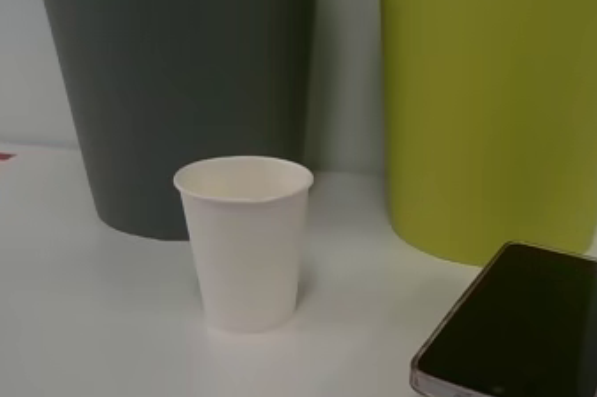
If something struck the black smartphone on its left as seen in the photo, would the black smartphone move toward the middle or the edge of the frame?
the edge
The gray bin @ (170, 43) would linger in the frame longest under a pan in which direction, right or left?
left
